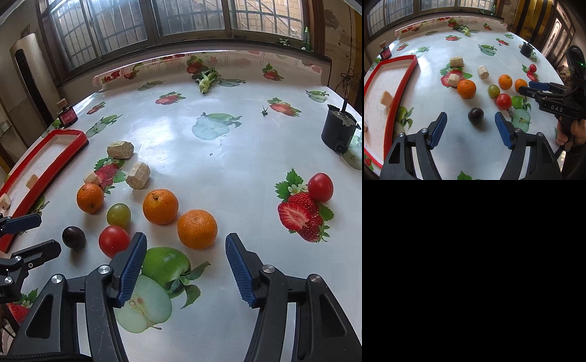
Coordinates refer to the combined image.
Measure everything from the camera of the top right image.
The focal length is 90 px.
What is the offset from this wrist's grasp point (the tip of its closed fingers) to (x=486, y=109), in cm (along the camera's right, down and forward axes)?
(3.2, 0.2, 3.0)

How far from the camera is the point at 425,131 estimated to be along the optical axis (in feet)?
0.23

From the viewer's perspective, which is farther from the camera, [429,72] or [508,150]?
[429,72]

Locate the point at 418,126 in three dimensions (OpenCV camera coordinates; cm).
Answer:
(-9.3, 6.4, 12.4)

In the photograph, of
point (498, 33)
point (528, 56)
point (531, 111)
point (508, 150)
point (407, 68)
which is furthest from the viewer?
point (498, 33)

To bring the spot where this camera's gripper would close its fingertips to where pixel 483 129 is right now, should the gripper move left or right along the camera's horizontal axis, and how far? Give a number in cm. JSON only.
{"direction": "right", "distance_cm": 2.2}

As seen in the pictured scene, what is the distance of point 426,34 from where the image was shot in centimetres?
38.0

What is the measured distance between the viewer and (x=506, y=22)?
1.02m

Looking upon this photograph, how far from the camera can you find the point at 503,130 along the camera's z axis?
84mm

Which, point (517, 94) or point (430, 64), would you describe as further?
point (430, 64)

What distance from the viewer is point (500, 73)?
228 mm

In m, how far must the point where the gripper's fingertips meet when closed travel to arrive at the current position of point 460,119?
0.03

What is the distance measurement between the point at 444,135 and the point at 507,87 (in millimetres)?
164

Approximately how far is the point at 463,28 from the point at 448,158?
1.819 ft

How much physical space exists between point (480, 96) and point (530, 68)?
23.8 centimetres

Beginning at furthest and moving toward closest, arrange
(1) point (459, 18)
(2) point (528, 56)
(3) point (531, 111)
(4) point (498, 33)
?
1. (4) point (498, 33)
2. (1) point (459, 18)
3. (2) point (528, 56)
4. (3) point (531, 111)

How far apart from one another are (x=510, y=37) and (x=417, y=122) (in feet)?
2.24

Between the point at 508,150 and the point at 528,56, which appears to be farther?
the point at 528,56

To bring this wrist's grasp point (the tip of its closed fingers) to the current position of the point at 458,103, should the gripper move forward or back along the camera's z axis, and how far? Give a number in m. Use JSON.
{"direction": "forward", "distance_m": 0.031}

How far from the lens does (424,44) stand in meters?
0.30

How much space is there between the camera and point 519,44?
0.42 metres

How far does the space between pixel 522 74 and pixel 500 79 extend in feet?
0.41

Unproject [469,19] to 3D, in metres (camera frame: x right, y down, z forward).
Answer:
(-0.005, -0.514, 0.462)

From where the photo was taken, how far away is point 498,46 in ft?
1.12

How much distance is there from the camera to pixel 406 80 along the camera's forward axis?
0.16 metres

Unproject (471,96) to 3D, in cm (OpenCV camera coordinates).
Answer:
(0.2, 1.0, 15.9)

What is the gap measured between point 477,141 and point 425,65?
0.753ft
